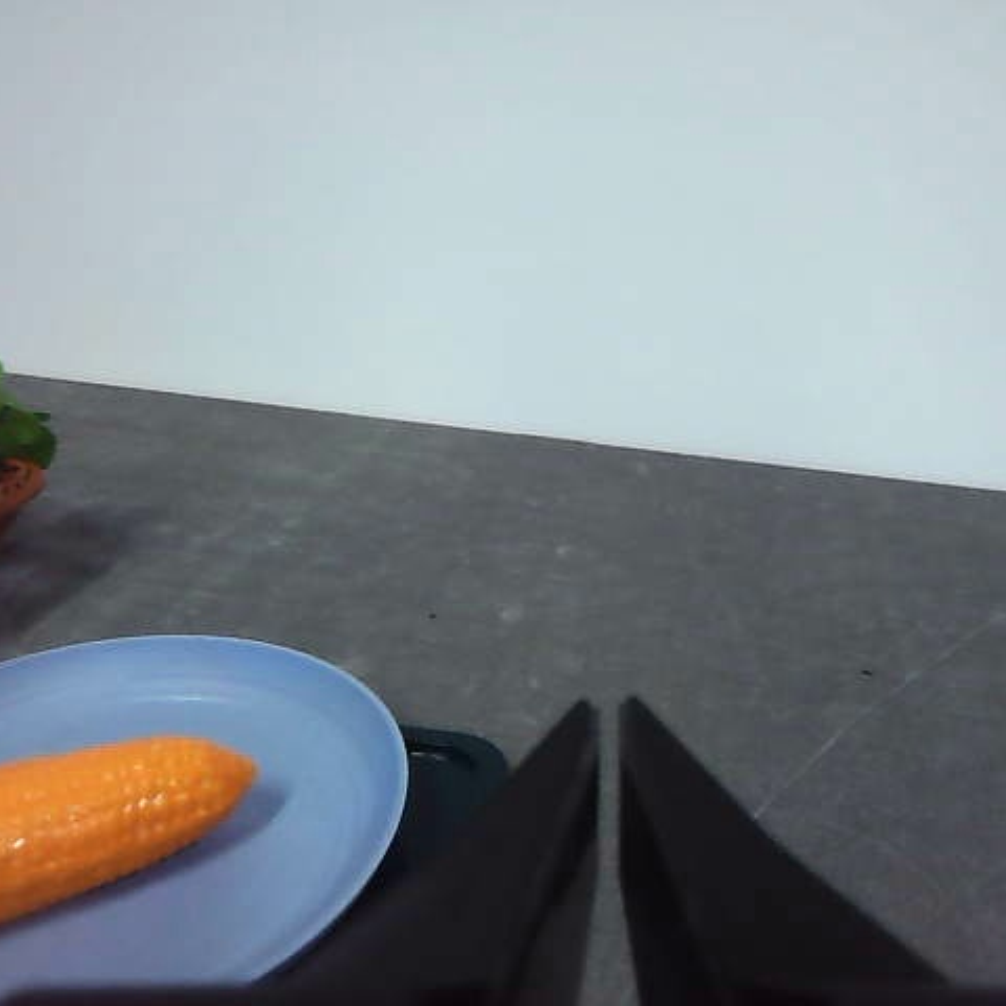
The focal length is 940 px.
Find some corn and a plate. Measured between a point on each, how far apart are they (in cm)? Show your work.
Corn: pixel (15, 837), depth ≈ 28.0 cm
Plate: pixel (225, 910), depth ≈ 30.7 cm
Offset in the image plane ≈ 6.1 cm
Depth offset = 30.7 − 28.0 = 2.7 cm
Distance = √(offset in the image plane² + depth offset²) = √(6.1² + 2.7²) = 6.7 cm
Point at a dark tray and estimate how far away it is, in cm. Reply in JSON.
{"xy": [457, 766], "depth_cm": 38.8}
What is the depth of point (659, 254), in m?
0.693
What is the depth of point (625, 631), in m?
0.503
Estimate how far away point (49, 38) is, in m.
0.685
